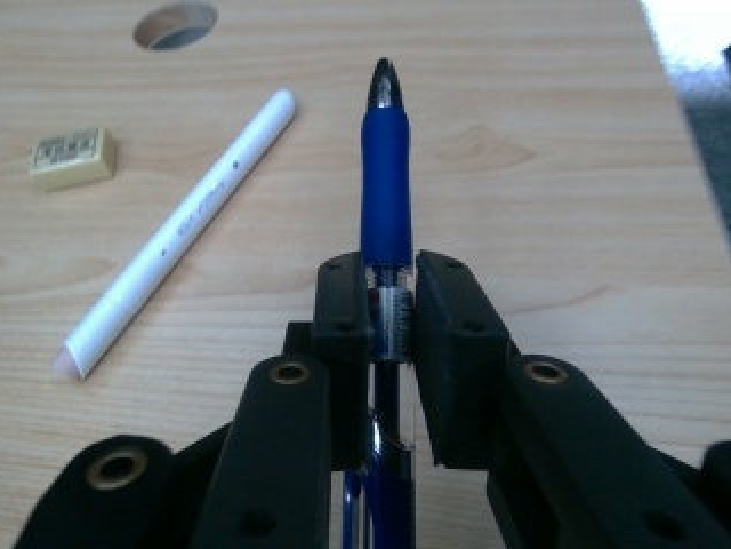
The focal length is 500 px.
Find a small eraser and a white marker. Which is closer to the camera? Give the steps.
Small eraser: pixel (71, 158), depth ~ 21.4 cm
White marker: pixel (119, 303), depth ~ 17.4 cm
Depths: 17.4 < 21.4
Answer: white marker
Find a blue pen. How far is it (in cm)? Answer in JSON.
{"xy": [384, 479], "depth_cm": 8.5}
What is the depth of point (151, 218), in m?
0.21
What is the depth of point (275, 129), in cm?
21.7
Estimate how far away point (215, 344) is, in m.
0.17
